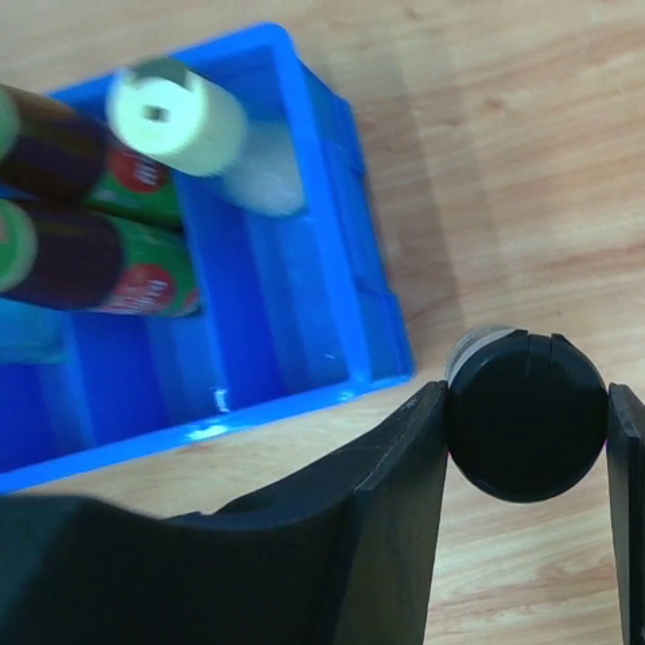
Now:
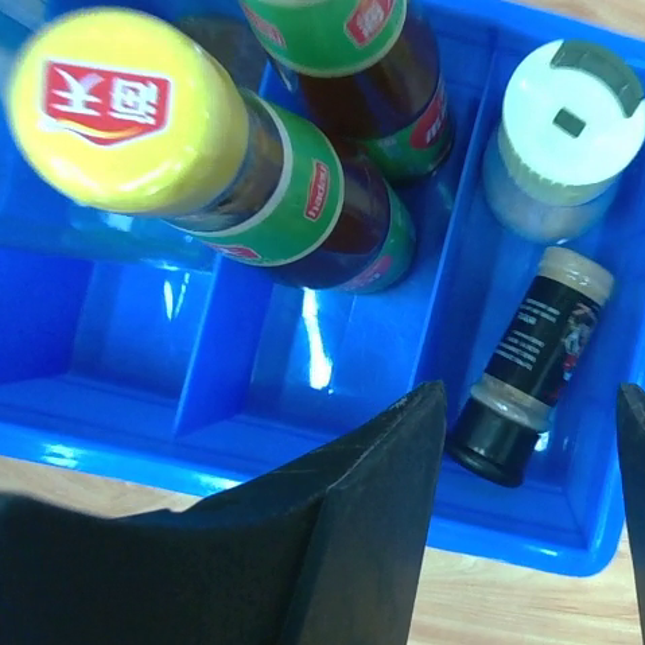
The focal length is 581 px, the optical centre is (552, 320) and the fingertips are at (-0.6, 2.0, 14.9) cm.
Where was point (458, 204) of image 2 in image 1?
[189, 212]
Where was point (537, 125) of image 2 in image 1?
[137, 125]
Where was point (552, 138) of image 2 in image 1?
[150, 128]
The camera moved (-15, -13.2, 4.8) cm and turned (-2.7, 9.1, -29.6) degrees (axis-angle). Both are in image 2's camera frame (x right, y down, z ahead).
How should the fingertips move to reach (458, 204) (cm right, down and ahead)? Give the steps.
Same point in image 1: (189, 212)
Lens distortion: small
Without the rotation = (189, 212) rotated by (2.7, -9.1, 29.6) degrees = (169, -42)
Parallax in x = 169 - 458 = -289 px
Pixels from centre = 169 - 552 = -383 px
Depth = (focal length * move right - pixels from centre * move ahead) / parallax = (581 * (-15) - (-383) * 4.8) / (-289) = (-8715 - (-1838.4)) / (-289) = -6876.6 / (-289) = 23.8 cm
Right of the camera = (x - centre x) * depth / focal length = (458 - 552) * 23.8 / 581 = -3.9 cm
Down from the camera = (y - centre y) * depth / focal length = (204 - 320) * 23.8 / 581 = -4.8 cm
From the fingertips = (right, down, depth) - fingertips = (-3.9, -4.8, 23.8) - (-0.6, 2.0, 14.9) = (-3.3, -6.8, 8.9) cm
Between the fingers? no
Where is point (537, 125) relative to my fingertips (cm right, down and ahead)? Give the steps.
Same point in image 1: (137, 125)
Lens distortion: small
Without the rotation = (137, 125) rotated by (2.7, -9.1, 29.6) degrees = (160, -165)
Parallax in x = 160 - 537 = -377 px
Pixels from centre = 160 - 552 = -392 px
Depth = (focal length * move right - pixels from centre * move ahead) / parallax = (581 * (-15) - (-392) * 4.8) / (-377) = (-8715 - (-1881.6)) / (-377) = -6833.4 / (-377) = 18.1 cm
Right of the camera = (x - centre x) * depth / focal length = (537 - 552) * 18.1 / 581 = -0.5 cm
Down from the camera = (y - centre y) * depth / focal length = (125 - 320) * 18.1 / 581 = -6.1 cm
From the fingertips = (right, down, depth) - fingertips = (-0.5, -6.1, 18.1) - (-0.6, 2.0, 14.9) = (0.1, -8.1, 3.2) cm
Between the fingers? no
